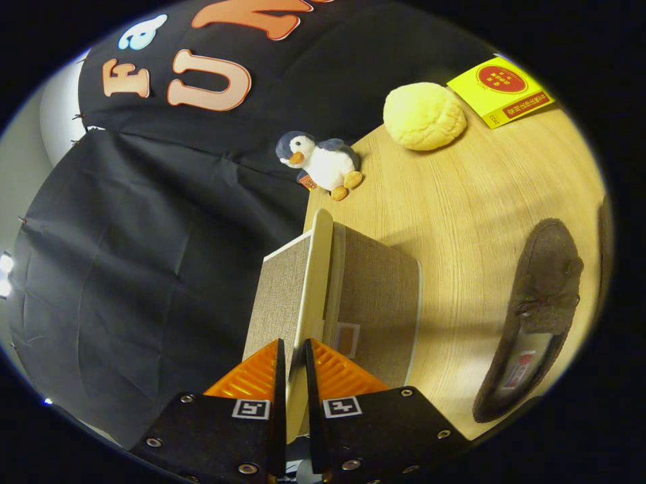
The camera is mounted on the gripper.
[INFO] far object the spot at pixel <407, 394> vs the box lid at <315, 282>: box lid at <315, 282>
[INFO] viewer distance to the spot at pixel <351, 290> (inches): 8.0
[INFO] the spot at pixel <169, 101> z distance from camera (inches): 20.5
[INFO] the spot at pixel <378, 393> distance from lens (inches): 2.7
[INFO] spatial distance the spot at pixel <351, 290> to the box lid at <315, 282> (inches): 1.9
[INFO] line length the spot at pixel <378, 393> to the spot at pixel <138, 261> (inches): 36.0
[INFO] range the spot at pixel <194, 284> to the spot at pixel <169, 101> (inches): 33.8
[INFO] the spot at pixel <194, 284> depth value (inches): 29.0
